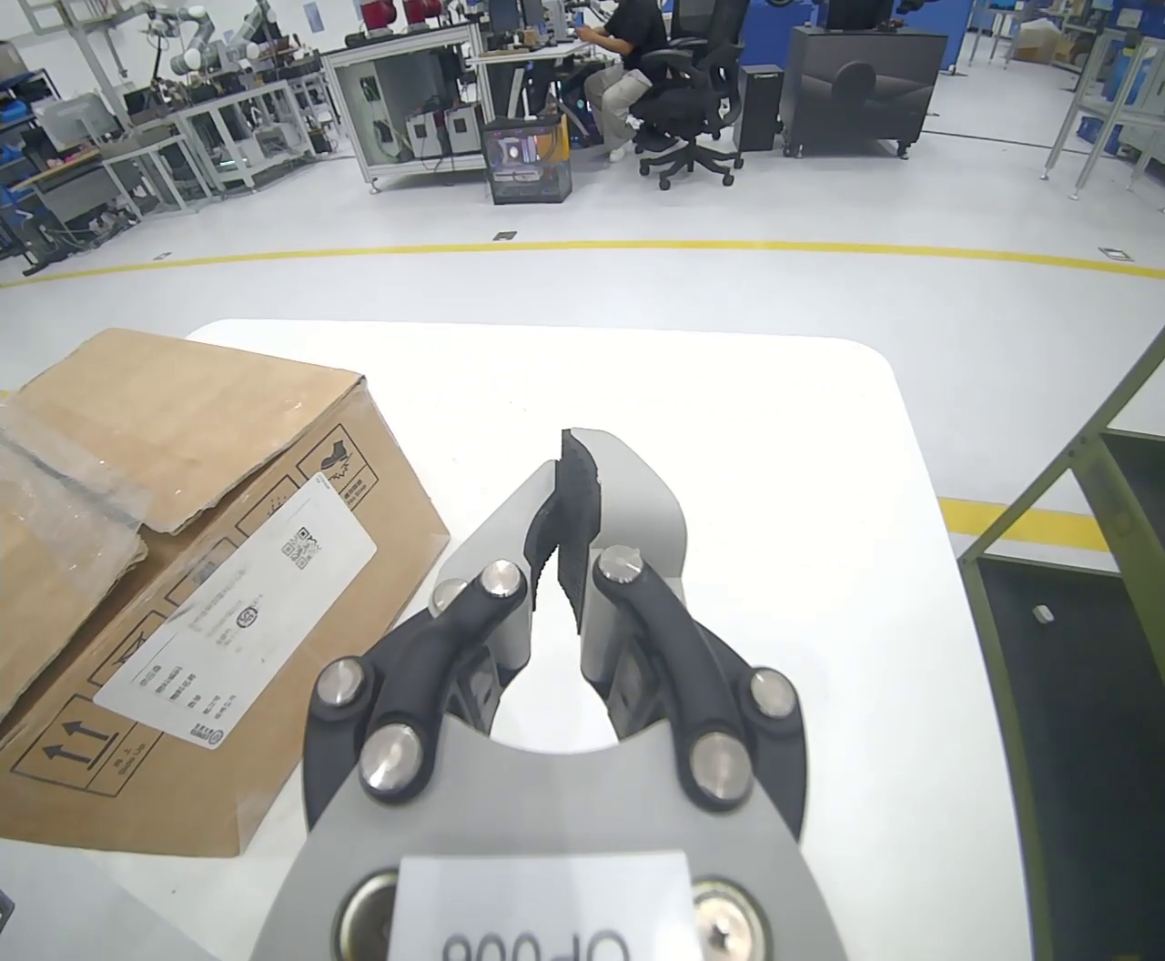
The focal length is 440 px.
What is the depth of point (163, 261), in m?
2.788
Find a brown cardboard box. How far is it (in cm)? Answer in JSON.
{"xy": [147, 455], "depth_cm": 21.5}
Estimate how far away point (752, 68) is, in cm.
263.8
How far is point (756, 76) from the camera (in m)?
2.581
